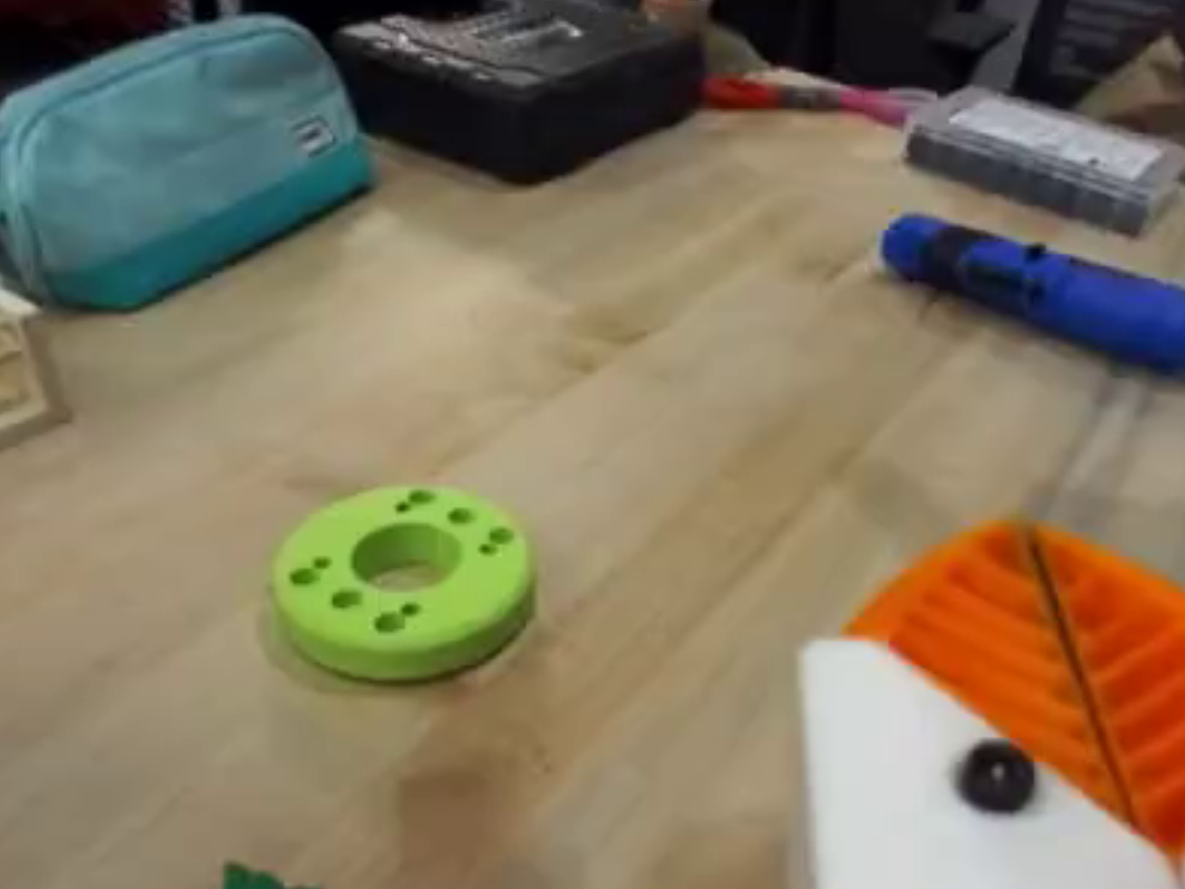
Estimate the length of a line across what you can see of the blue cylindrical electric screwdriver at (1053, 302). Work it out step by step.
True size ~ 4.0 cm
Edges: (1046, 328), (1067, 258)
Size in pixels = sqrt((1067 - 1046)**2 + (328 - 258)**2) = 73 px
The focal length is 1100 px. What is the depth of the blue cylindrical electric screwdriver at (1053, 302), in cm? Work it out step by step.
Depth = focal length * true size / size in pixels = 1100 * 4.0 / 73 = 60.3 cm
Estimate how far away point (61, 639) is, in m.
0.366
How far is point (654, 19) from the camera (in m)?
0.840
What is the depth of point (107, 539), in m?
0.407
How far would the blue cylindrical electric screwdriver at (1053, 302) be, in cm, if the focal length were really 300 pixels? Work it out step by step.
Depth = focal length * true size / size in pixels = 300 * 4.0 / 73 = 16.4 cm
